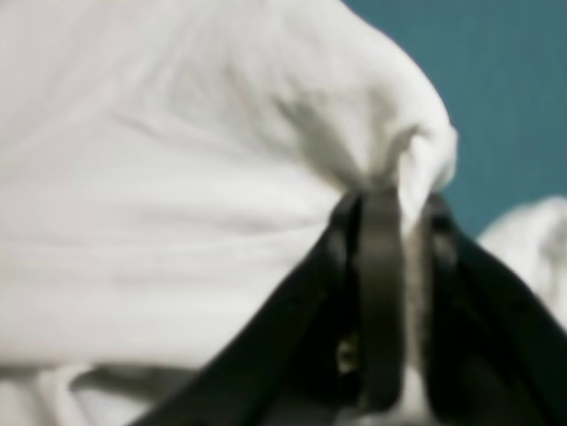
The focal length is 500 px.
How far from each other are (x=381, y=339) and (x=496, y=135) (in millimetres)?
82

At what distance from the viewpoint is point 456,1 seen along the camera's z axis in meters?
0.16

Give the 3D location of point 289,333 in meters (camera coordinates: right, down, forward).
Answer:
(0.001, 0.018, 0.076)

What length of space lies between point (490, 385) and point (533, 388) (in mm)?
15

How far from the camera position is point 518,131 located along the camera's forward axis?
0.458 feet

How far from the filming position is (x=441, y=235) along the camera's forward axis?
0.10 m

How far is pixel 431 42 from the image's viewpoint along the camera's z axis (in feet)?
0.52

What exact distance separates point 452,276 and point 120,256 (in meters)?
0.09

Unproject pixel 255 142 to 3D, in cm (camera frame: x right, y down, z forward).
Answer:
(-0.6, -1.8, 13.8)

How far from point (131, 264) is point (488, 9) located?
12.9cm

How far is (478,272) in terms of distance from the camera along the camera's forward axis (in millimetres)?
84

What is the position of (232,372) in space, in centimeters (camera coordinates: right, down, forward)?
(-0.7, 2.2, 7.0)

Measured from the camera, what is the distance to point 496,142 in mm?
142

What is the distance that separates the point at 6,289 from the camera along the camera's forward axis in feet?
0.48

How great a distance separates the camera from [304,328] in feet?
0.25

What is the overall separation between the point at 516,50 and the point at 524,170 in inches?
1.55

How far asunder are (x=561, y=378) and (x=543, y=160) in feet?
0.31

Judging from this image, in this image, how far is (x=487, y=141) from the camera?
0.469 feet
